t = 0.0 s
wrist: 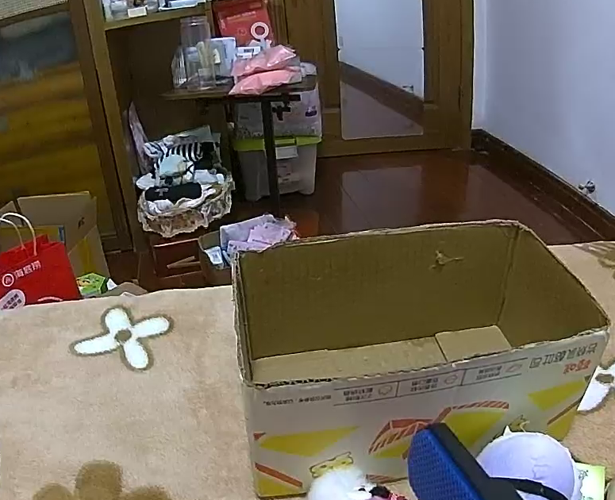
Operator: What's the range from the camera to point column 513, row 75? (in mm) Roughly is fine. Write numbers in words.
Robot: one thousand eight hundred sixty-two millimetres
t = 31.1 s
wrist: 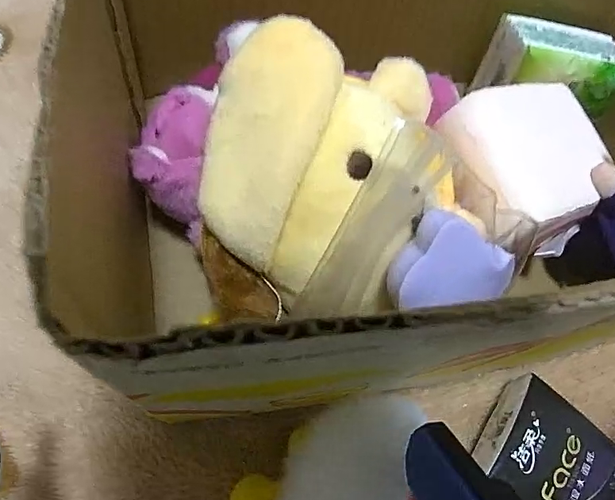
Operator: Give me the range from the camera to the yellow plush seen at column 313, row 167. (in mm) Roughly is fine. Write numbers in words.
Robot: one hundred three millimetres
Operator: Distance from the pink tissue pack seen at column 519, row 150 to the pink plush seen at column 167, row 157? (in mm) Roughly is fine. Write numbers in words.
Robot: one hundred twelve millimetres
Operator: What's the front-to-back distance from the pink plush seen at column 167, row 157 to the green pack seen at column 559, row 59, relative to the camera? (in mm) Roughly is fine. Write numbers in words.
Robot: forty-three millimetres
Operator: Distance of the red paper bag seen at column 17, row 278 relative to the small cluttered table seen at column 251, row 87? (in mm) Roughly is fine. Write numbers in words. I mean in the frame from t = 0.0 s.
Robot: six hundred eighty-four millimetres
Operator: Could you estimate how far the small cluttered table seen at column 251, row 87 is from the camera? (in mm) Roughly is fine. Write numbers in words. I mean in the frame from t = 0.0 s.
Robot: one thousand one hundred twenty-one millimetres
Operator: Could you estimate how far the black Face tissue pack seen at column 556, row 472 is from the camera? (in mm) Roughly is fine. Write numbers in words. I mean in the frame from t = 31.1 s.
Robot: one hundred forty-two millimetres
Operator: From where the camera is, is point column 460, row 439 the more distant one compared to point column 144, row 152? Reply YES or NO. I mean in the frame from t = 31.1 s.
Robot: YES
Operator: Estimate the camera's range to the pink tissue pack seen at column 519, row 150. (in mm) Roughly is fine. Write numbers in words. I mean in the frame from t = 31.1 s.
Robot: one hundred fifty millimetres
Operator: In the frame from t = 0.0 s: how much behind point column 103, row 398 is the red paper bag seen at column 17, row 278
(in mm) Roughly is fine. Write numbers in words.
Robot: four hundred ninety-one millimetres
